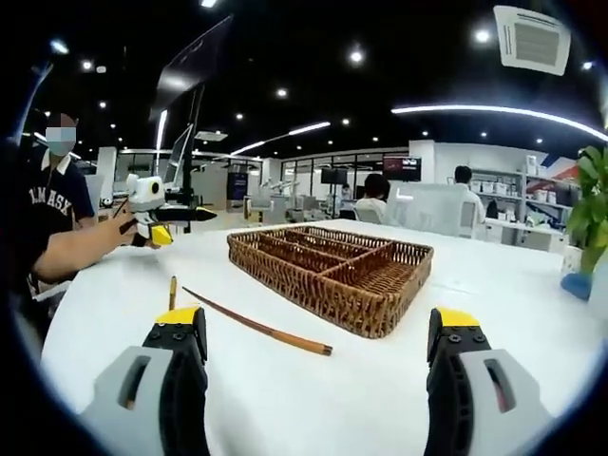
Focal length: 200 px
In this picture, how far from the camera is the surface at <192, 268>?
roughly 32.4 cm
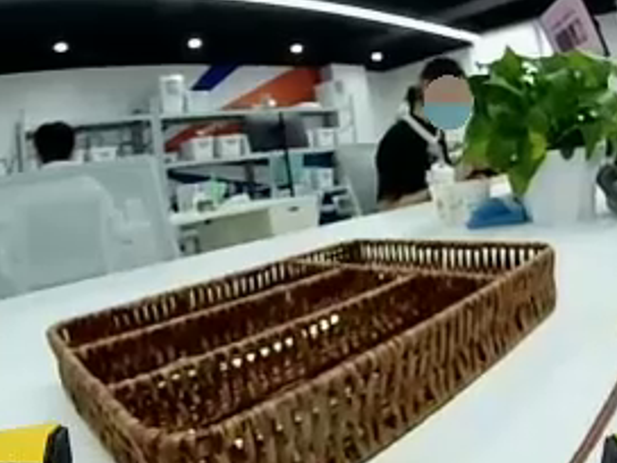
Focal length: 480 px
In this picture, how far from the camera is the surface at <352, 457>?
roughly 20.1 cm
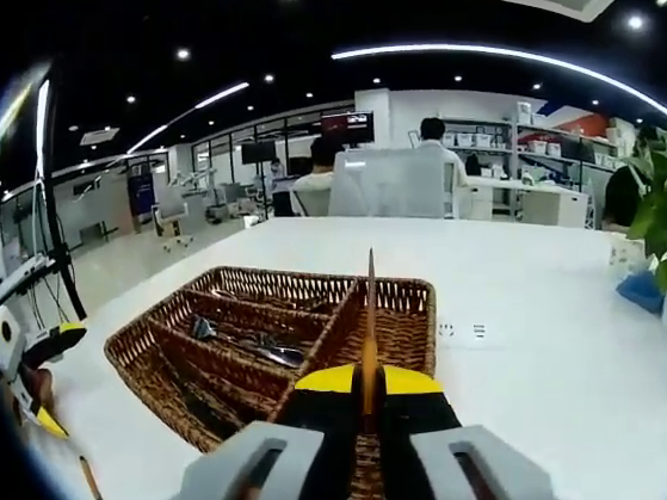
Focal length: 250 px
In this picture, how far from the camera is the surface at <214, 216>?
roughly 460.4 cm
